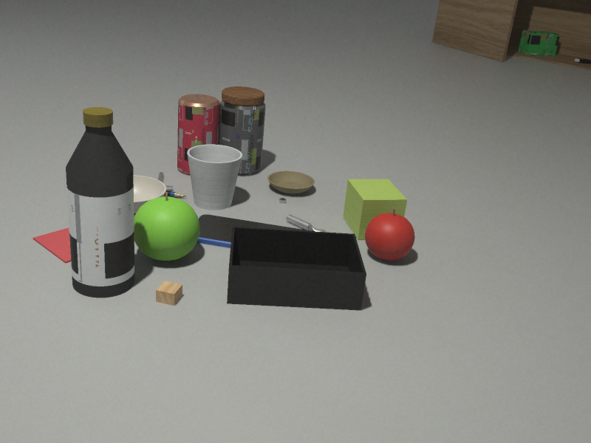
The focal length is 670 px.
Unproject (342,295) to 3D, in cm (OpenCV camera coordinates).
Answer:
(5.3, 8.4, 76.0)

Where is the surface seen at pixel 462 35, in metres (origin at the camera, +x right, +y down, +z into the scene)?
(0.608, -0.678, 2.435)

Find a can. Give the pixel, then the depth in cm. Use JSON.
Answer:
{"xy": [196, 125], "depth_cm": 105.9}

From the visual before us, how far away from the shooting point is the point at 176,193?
1.01m

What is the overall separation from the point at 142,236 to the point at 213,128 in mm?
329

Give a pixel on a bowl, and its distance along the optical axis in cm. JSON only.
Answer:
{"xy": [290, 181], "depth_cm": 110.2}

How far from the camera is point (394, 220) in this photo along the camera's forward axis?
2.836 feet

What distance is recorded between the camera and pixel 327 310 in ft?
2.50

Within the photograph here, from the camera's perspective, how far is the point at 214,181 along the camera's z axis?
0.96 m

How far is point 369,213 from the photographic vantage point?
922 mm

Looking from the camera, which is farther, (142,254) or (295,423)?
(142,254)

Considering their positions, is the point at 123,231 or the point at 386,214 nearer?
the point at 123,231

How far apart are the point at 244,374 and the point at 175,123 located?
804mm

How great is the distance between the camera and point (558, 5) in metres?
2.50

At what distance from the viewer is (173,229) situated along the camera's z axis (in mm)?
792

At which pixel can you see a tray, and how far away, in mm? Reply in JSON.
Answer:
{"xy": [295, 280], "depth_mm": 749}

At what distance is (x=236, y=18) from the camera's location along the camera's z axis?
2.65 meters

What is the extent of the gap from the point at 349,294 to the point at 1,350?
36.6 centimetres

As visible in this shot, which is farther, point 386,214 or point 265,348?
point 386,214

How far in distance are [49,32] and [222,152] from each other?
1.32 m
